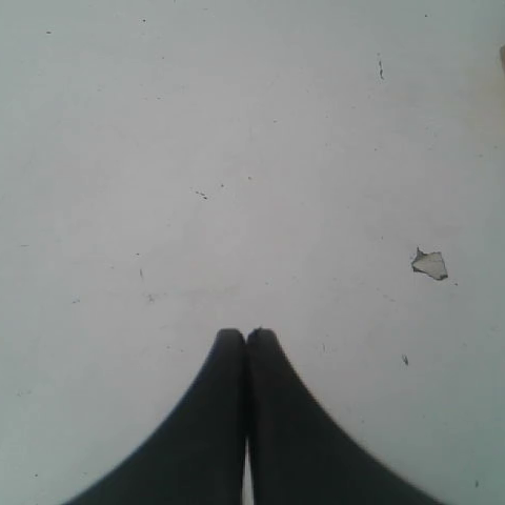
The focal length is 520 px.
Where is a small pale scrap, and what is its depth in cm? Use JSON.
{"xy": [430, 263], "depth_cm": 29.9}
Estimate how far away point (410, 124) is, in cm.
38.9
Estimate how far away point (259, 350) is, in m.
0.103
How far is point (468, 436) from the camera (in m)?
0.231
